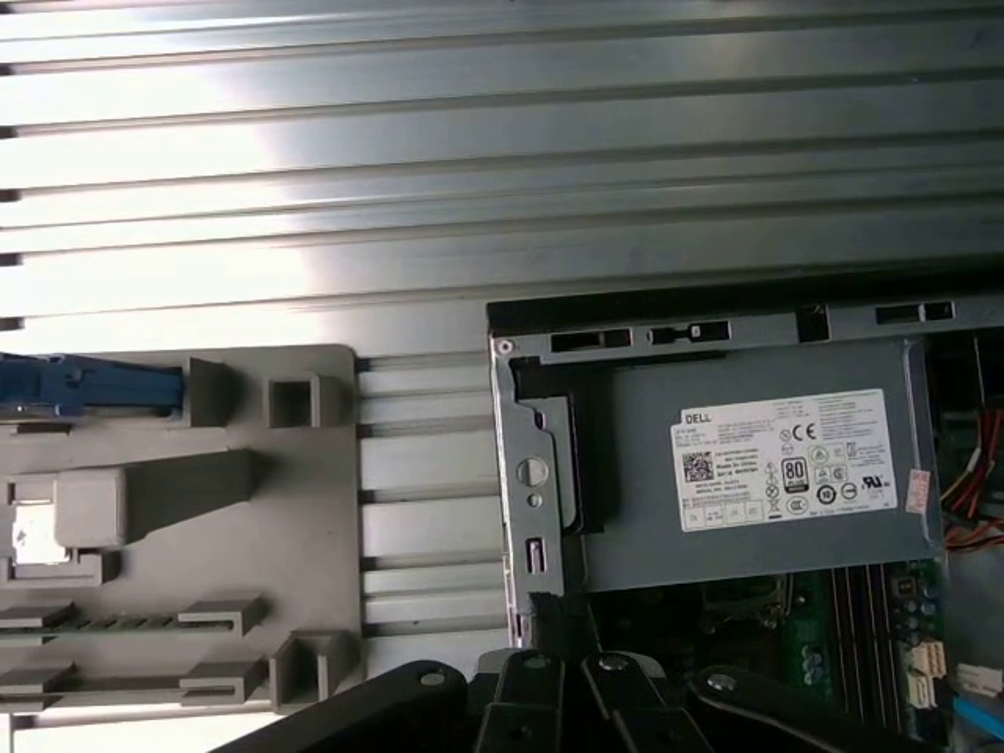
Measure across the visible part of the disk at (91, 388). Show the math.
Real span: about 2.1 cm
Edge pixels: (91, 407), (92, 357)
Span in pixels = sqrt((92 - 91)^2 + (407 - 357)^2) = 50 px
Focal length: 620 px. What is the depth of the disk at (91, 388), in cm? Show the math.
Depth = focal length * real span / span in pixels = 620 * 2.1 / 50 = 26.0 cm
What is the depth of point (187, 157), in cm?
37.8
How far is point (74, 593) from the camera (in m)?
0.362
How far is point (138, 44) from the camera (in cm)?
37.9
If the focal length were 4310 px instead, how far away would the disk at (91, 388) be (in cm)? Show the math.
Depth = focal length * real span / span in pixels = 4310 * 2.1 / 50 = 181.0 cm
